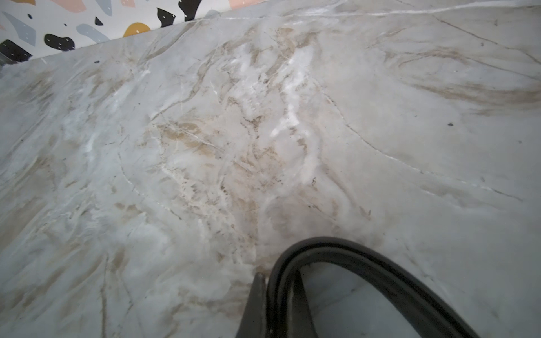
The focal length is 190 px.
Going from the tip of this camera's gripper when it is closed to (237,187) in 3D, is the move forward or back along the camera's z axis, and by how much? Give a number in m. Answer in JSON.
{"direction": "forward", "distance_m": 0.042}

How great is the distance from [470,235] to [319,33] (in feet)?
0.656

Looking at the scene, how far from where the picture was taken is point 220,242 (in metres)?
0.123

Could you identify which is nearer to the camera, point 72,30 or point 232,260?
point 232,260

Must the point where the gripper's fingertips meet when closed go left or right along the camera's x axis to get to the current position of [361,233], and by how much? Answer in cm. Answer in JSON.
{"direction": "right", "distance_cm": 5.4}

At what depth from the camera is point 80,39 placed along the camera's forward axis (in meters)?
0.323

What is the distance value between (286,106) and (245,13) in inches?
6.52

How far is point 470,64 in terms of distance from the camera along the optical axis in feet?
0.483

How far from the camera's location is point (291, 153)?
142mm

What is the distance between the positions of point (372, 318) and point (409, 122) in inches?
4.72

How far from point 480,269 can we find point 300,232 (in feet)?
0.293

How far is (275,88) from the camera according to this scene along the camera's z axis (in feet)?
0.572

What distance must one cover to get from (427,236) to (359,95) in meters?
0.105

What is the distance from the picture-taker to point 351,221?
11.4 cm

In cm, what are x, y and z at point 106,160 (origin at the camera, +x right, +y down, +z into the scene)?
(-14.7, -1.3, 17.3)

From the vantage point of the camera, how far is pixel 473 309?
8.8 cm

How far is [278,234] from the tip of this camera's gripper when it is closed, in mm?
29

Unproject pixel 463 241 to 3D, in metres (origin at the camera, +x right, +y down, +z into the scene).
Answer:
(0.104, 0.032, 0.100)

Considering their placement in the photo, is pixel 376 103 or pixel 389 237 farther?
pixel 376 103

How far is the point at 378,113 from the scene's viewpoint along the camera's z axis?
14.3cm

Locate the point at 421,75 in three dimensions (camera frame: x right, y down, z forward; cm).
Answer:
(12.2, -7.5, 15.1)

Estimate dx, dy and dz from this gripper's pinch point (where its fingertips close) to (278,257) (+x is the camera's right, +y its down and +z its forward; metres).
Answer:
(0.006, -0.005, 0.018)

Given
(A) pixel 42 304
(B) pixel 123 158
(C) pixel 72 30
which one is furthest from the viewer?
(C) pixel 72 30

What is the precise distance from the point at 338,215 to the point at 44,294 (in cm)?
20.4

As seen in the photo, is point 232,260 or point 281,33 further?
point 281,33

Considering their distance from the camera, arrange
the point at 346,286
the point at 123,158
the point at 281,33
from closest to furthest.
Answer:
the point at 346,286, the point at 123,158, the point at 281,33

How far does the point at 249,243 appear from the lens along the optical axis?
11.9cm
